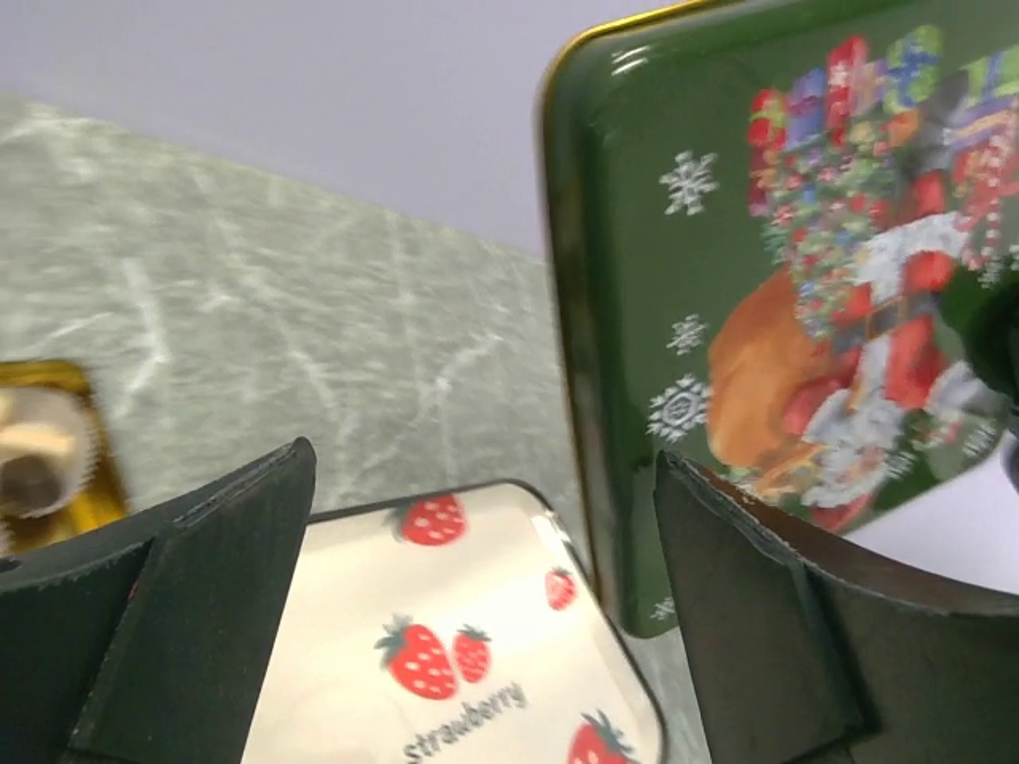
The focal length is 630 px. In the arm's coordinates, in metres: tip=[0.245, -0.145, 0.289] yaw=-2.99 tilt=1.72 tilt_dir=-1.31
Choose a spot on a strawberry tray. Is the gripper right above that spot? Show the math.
Strawberry tray: pixel (448, 635)
Where the gripper would land: (482, 460)
Gap right in the image ≈ 0.164 m, after correcting for the viewing angle (in raw pixels, the point is left of the landing spot)
Gap up in the image ≈ 0.126 m, after correcting for the viewing angle (in raw pixels, the point is below the landing spot)
Image right, in the arm's axes = (cos(yaw), sin(yaw)) = (cos(-2.99), sin(-2.99)) = (-0.989, -0.151)
Image up, in the arm's axes = (-sin(yaw), cos(yaw)) = (0.151, -0.989)
Move = gap right · image right + gap up · image up = 0.164 · (-0.989, -0.151) + 0.126 · (0.151, -0.989) = (-0.143, -0.149) m
Goal = tip + move = (0.245, -0.145) + (-0.143, -0.149) = (0.102, -0.294) m
Length of the move = √((-0.143)² + (-0.149)²) = 0.207 m
Lined up (within 0.02 m)? 0.207 ≥ 0.02, so no
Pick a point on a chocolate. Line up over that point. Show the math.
Chocolate: pixel (29, 484)
Where the gripper would land: (482, 460)
Gap right in the image ≈ -0.110 m
Gap up in the image ≈ 0.104 m, after correcting for the viewing angle (in raw pixels, the point is below the landing spot)
Image right, in the arm's axes = (cos(yaw), sin(yaw)) = (cos(-2.99), sin(-2.99)) = (-0.989, -0.151)
Image up, in the arm's axes = (-sin(yaw), cos(yaw)) = (0.151, -0.989)
Move = gap right · image right + gap up · image up = -0.110 · (-0.989, -0.151) + 0.104 · (0.151, -0.989) = (0.124, -0.086) m
Goal = tip + move = (0.245, -0.145) + (0.124, -0.086) = (0.369, -0.231) m
Length of the move = √(0.124² + (-0.086)²) = 0.151 m
Lined up before the move (within 0.02 m)? 0.151 ≥ 0.02, so no
